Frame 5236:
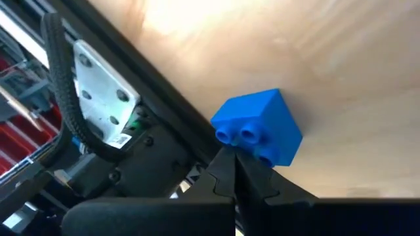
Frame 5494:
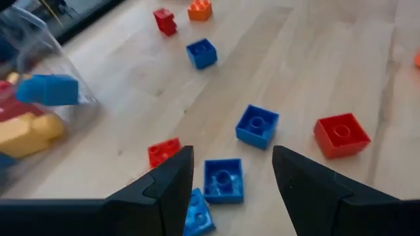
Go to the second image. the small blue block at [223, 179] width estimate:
3.2 cm
